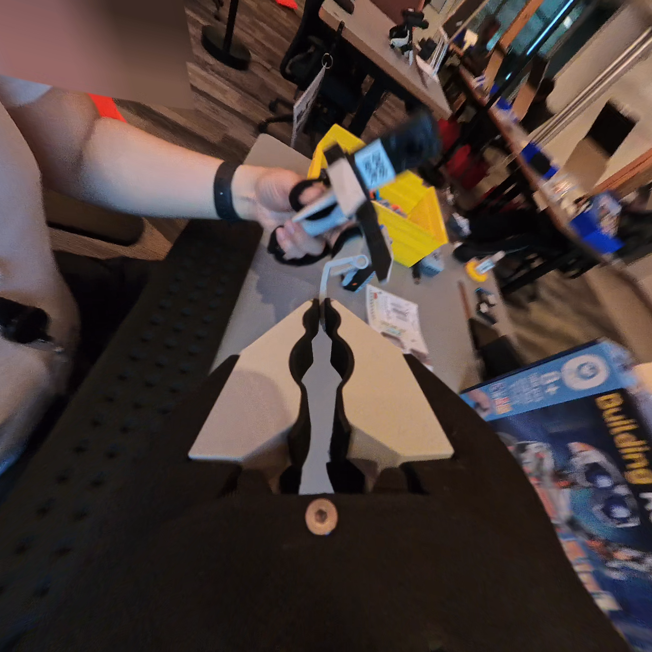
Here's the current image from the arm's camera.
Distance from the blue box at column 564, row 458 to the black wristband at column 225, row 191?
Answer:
About 510 millimeters.
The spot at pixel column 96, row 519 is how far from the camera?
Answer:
It's 209 millimeters away.
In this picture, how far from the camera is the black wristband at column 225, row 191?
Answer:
The black wristband at column 225, row 191 sits about 317 millimeters away.
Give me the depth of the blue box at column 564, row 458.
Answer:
Depth: 327 millimeters.
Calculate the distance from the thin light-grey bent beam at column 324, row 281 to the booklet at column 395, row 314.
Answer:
roughly 376 millimeters
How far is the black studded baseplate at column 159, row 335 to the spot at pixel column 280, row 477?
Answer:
About 203 millimeters apart.
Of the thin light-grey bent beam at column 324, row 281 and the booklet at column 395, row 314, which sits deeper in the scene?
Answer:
The booklet lies farther out.
